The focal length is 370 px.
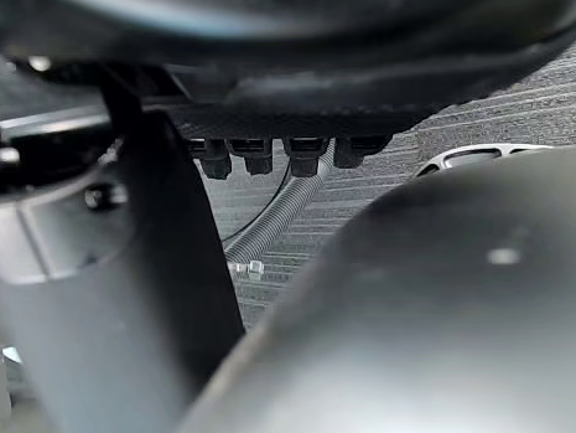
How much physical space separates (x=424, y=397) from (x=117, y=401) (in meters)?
0.066

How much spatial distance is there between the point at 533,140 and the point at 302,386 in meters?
0.590

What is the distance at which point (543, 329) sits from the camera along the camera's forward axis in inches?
3.59

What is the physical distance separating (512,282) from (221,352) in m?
0.069

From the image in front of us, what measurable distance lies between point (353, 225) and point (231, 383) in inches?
2.00

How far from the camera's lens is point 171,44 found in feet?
0.163

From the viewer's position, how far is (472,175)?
0.111 metres

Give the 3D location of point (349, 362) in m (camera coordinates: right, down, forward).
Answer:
(0.013, 0.032, 0.079)

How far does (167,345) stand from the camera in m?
0.059

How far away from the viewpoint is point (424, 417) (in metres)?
0.084

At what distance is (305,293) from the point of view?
3.19 inches

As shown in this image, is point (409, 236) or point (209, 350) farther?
point (409, 236)

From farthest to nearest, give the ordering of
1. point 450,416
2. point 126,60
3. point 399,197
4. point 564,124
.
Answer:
point 564,124, point 399,197, point 450,416, point 126,60

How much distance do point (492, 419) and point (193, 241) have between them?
0.255 ft

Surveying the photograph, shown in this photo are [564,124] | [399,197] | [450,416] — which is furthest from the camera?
[564,124]

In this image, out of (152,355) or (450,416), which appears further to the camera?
(450,416)

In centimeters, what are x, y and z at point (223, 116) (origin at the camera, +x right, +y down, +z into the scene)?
(-1.3, -2.0, 7.7)

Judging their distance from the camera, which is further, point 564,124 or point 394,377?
point 564,124

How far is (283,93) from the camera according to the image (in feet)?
0.202

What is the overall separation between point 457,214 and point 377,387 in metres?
0.048

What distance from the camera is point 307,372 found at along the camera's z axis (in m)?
0.074

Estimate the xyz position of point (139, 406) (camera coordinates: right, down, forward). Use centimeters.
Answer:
(-2.5, 3.2, 5.9)

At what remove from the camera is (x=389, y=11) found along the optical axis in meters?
0.048
